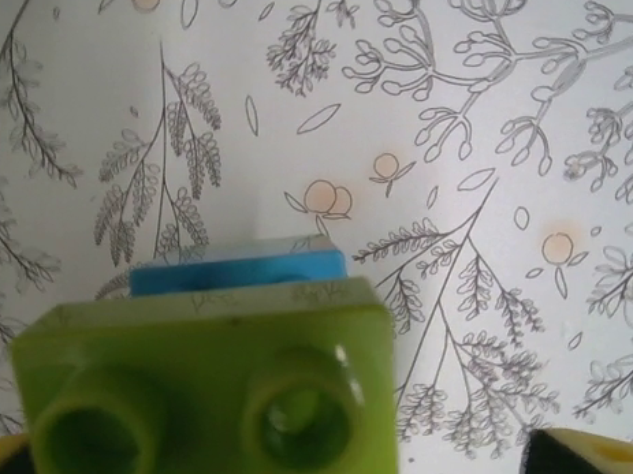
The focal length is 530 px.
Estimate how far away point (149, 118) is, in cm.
15.0
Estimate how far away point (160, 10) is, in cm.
14.6
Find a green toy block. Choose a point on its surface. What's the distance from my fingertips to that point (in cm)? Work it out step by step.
Where the fingertips would meet: pixel (289, 456), depth ≈ 9.4 cm
Green toy block: pixel (212, 428), depth ≈ 6.8 cm
Ahead = object depth - fingertip depth = 6.8 - 9.4 = -2.6 cm
Right of the fingertips ≈ -1.0 cm
Down from the fingertips ≈ -1.3 cm
Straight-line distance = √(ahead² + right² + down²) = √((-2.6)² + (-1.0)² + (-1.3)²) = 3.1 cm
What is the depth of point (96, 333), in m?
0.066
